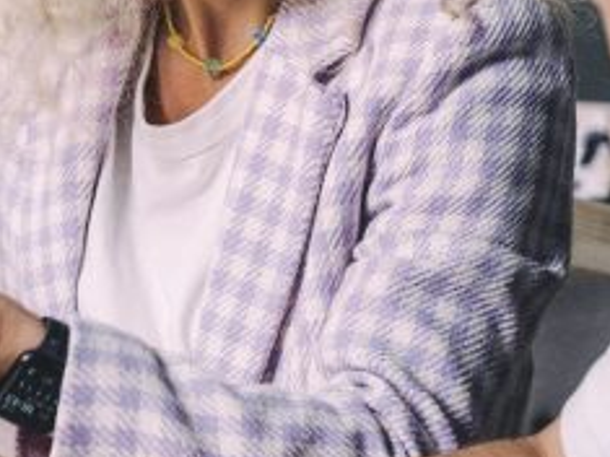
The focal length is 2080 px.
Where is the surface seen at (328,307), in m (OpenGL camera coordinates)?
(0.02, -0.06, -1.48)

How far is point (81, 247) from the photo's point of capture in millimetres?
1640

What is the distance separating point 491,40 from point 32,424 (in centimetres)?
44

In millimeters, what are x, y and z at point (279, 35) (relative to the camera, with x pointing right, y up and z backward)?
(-19, 144, -1552)

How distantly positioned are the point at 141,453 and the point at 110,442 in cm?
2

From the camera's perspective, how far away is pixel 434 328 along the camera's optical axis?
4.40 ft

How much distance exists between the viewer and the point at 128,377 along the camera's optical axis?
1243 mm

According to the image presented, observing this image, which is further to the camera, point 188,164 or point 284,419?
point 188,164

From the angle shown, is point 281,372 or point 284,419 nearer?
point 284,419

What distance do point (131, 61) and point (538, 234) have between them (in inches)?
16.5

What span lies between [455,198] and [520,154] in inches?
2.3

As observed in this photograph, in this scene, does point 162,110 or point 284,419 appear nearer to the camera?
point 284,419

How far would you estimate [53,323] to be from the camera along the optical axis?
3.98ft

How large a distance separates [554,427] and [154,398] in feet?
0.76

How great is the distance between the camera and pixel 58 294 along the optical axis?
1649mm

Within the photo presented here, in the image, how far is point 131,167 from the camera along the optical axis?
167 cm

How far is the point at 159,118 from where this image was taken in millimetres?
1680

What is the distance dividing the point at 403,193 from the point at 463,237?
7 cm

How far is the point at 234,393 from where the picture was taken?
1262 mm

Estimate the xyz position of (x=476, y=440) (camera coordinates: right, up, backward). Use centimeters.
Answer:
(11, -13, -135)

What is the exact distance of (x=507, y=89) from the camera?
56.6 inches
